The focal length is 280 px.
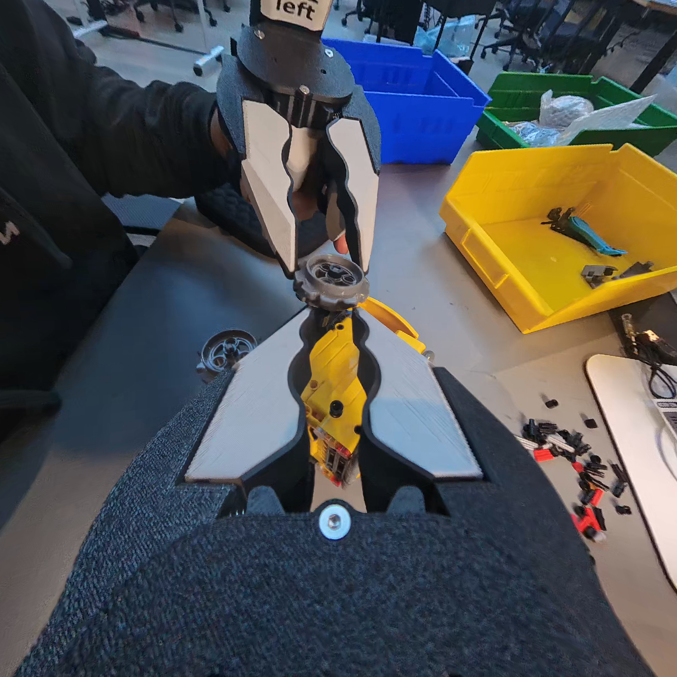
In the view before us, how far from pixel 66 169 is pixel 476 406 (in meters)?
0.35

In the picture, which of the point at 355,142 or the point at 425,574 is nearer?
the point at 425,574

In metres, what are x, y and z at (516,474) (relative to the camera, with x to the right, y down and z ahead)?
(0.040, 0.030, 0.064)

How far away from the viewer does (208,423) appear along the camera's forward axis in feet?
0.24

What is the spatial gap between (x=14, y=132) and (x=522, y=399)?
1.561 ft

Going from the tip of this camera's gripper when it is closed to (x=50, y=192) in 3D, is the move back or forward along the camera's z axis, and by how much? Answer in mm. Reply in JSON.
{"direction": "forward", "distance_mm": 71}

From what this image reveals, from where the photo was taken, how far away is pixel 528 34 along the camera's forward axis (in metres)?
3.15

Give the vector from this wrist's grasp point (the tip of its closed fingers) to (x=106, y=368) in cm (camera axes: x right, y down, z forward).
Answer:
(-20.6, 4.1, 9.9)

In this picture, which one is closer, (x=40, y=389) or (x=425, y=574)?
(x=425, y=574)

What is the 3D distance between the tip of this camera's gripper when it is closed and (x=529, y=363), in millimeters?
268

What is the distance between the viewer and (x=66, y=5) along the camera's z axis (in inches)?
95.58

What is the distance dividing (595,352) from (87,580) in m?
0.45

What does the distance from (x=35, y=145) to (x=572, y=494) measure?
0.52 m

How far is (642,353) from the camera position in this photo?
13.28 inches

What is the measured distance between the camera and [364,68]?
527 millimetres

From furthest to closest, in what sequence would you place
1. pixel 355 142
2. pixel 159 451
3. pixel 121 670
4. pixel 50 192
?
pixel 50 192, pixel 355 142, pixel 159 451, pixel 121 670

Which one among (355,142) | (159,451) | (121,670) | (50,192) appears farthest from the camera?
(50,192)

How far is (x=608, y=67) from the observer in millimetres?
3289

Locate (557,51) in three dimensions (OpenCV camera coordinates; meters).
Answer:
(1.873, -2.458, 2.431)

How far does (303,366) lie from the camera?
0.10m

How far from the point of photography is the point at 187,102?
0.24 m

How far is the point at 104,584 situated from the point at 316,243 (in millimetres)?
348

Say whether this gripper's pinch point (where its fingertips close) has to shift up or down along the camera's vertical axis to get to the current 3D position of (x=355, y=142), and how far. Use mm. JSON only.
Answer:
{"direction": "up", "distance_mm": 106}

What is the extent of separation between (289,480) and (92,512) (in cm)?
22.0

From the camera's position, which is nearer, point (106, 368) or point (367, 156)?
point (367, 156)

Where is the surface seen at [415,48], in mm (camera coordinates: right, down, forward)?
(142, -533, 522)

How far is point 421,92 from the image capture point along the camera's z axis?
57.8 centimetres
